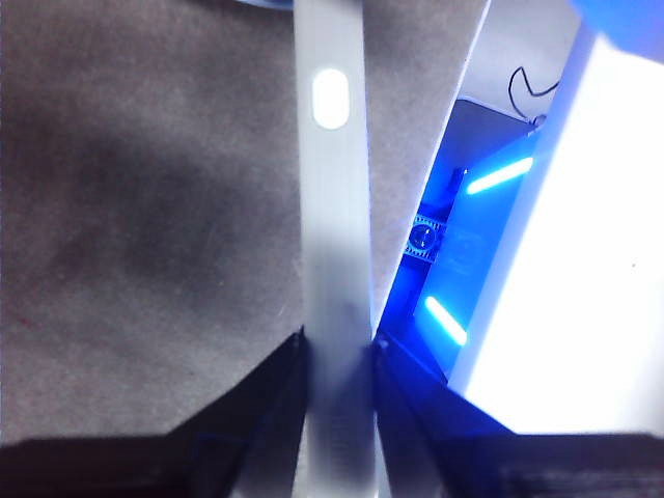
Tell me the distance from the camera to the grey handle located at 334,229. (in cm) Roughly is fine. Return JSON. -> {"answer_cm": 12}
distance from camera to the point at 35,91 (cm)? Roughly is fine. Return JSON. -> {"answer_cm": 20}
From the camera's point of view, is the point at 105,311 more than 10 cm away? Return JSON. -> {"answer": true}
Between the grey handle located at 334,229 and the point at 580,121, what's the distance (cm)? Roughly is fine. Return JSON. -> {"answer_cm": 16}
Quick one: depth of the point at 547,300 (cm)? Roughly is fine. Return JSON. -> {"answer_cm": 23}
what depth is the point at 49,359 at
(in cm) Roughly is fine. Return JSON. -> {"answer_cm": 21}
